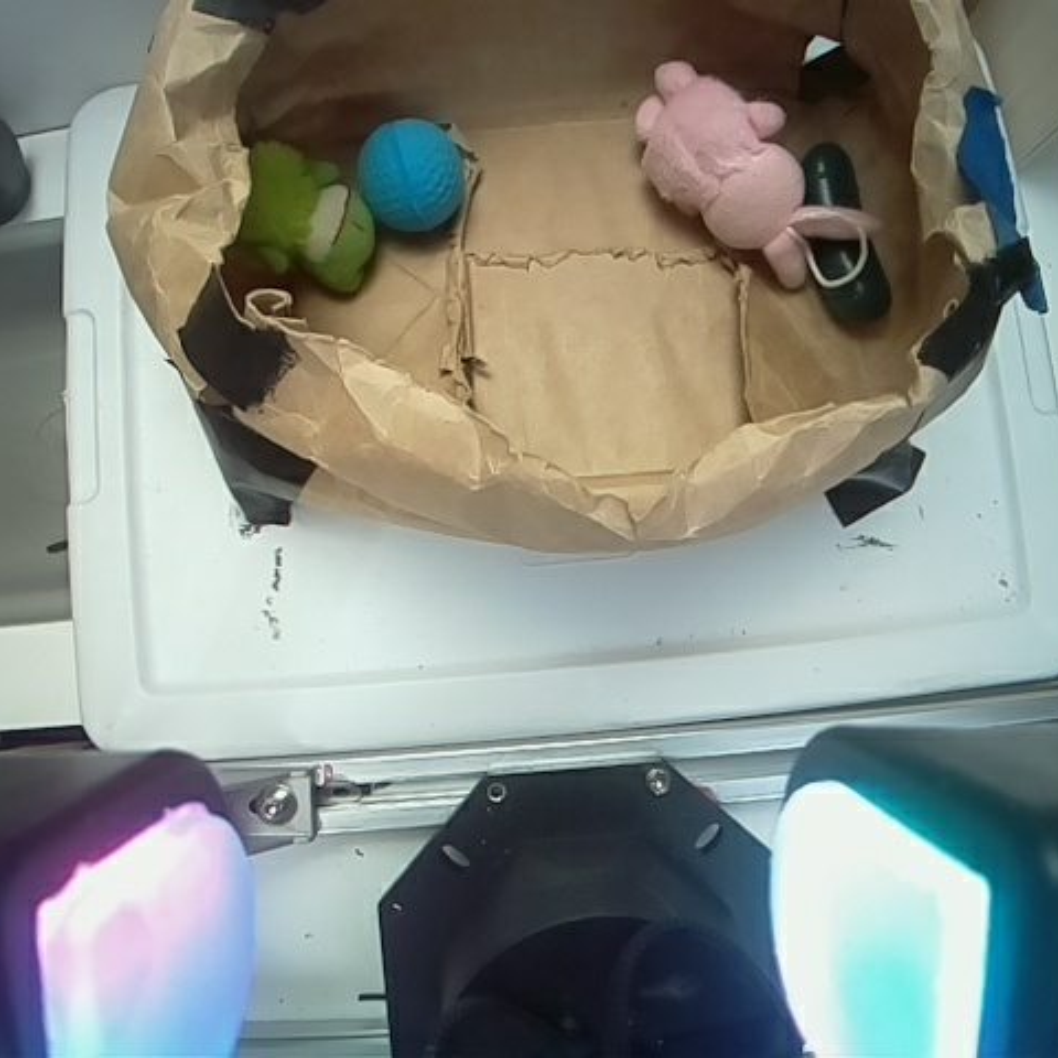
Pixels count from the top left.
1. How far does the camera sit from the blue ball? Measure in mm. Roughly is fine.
262
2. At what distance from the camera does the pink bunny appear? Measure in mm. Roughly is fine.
255
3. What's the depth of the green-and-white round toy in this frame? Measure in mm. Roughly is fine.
271
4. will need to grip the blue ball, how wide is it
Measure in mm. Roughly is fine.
40
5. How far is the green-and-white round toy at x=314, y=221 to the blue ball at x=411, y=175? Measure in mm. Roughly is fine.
41
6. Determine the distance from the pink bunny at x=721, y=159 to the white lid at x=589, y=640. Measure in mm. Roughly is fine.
184
